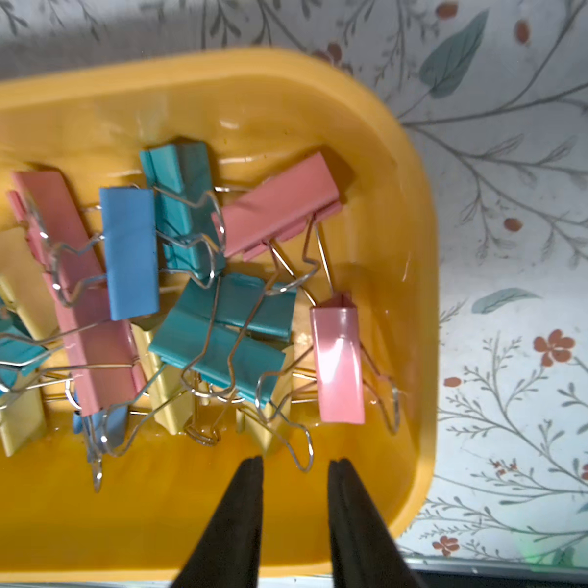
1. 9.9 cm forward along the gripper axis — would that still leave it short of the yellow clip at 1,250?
No
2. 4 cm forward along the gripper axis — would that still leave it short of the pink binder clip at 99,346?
Yes
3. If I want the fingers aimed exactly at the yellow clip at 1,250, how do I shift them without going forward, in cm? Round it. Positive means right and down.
[-13, -4]
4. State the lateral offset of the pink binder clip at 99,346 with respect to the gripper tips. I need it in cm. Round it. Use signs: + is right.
-9
